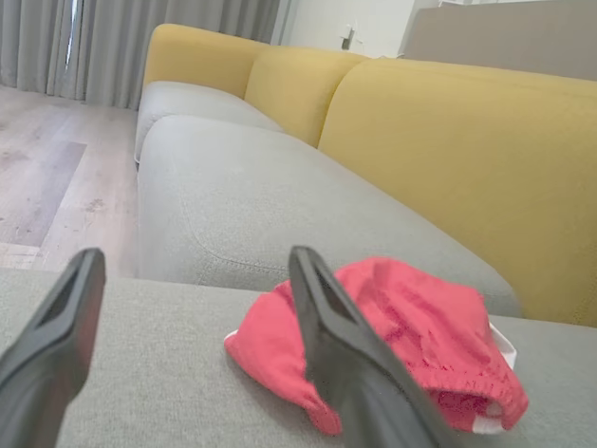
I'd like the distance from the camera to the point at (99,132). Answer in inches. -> Approximately 95.0 in.
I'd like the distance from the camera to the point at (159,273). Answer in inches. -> Approximately 27.1 in.
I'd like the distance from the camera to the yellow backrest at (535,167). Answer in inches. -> Approximately 35.3 in.
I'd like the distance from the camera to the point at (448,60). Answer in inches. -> Approximately 66.3 in.
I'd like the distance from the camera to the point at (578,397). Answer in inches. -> Approximately 17.2 in.
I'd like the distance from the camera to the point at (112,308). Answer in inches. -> Approximately 13.9 in.
